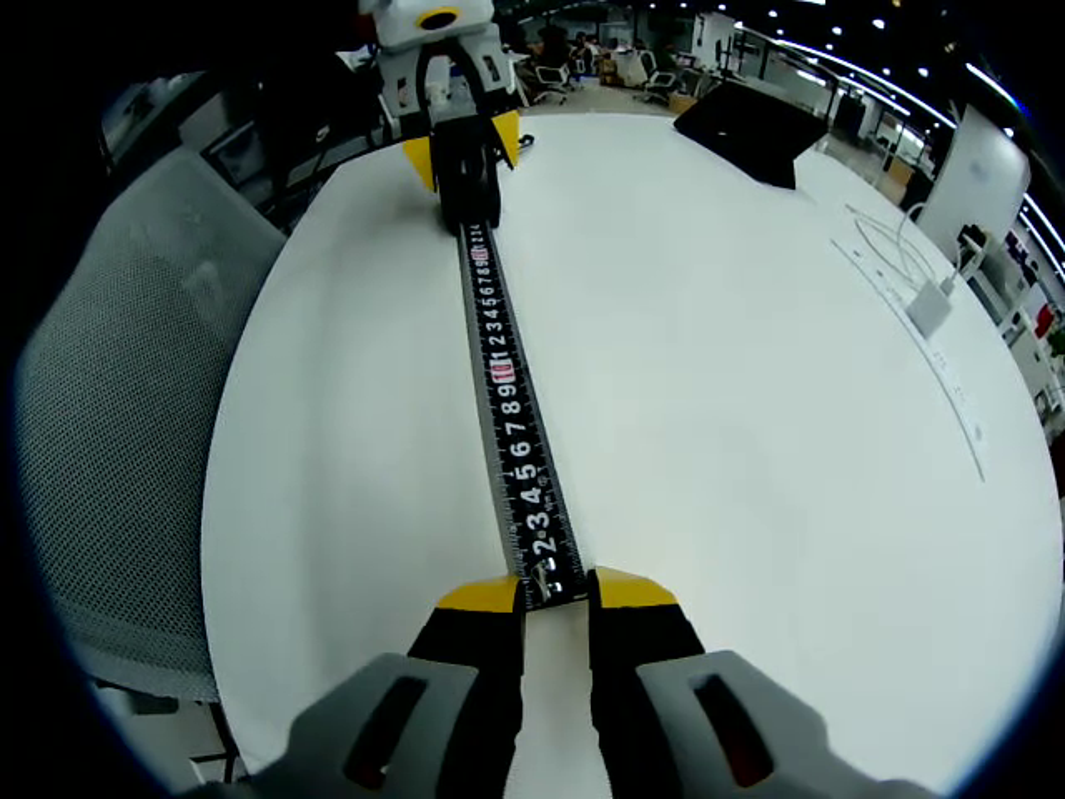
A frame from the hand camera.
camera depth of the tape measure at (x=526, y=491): 13.2 cm
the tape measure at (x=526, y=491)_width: 2.5 cm
